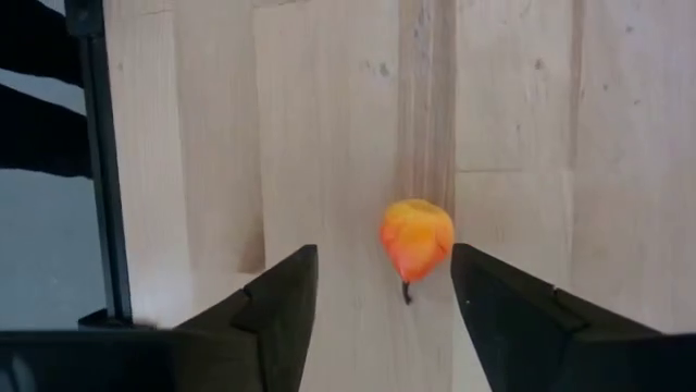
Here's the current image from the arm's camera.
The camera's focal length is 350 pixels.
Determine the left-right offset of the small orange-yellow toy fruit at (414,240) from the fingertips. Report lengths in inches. 0.6 inches to the right or so.
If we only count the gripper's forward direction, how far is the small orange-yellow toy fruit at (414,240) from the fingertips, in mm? Approximately 31 millimeters.
